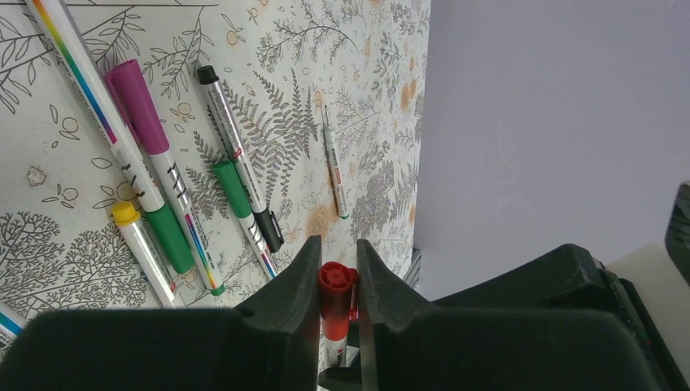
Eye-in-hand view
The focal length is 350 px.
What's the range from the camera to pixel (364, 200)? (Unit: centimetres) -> 44.2 centimetres
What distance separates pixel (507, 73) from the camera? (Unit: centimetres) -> 59.9 centimetres
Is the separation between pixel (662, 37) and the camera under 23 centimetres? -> no
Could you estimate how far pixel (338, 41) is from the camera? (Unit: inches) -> 12.7 inches
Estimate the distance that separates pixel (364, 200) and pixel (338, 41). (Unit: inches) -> 7.6 inches
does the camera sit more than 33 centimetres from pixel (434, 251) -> yes
